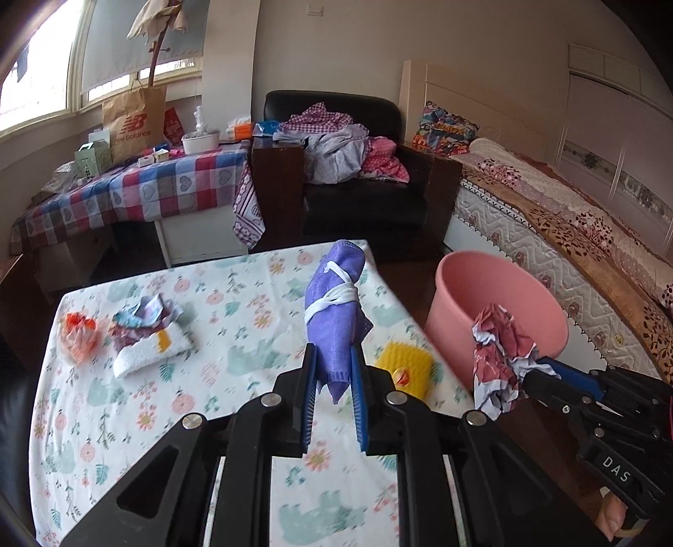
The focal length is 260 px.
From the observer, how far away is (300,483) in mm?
156

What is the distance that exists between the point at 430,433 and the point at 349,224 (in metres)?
0.98

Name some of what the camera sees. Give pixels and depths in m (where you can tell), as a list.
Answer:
- floral tablecloth [168, 420]: 0.177 m
- purple face mask [334, 311]: 0.134 m
- bed [568, 235]
- yellow scrubber [406, 366]: 0.228 m
- checkered table [139, 189]: 0.685 m
- orange wrapper [78, 336]

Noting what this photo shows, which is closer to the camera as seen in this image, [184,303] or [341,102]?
[184,303]

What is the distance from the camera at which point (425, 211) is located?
108.1cm

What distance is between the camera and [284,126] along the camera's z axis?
108.5 cm

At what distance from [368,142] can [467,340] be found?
1.06 meters

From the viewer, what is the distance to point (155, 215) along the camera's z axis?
773 millimetres

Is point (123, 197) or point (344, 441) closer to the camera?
point (344, 441)

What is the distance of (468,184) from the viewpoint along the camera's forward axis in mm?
1018

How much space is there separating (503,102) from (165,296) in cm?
245.2

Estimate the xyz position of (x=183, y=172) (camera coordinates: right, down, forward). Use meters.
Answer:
(-0.526, -0.395, 0.729)

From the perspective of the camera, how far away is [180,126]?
1.11 m

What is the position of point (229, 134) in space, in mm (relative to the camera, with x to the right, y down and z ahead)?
(-512, -737, 1038)

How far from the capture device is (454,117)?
1256 mm

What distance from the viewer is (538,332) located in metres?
0.32

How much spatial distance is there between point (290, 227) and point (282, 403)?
3.039 ft
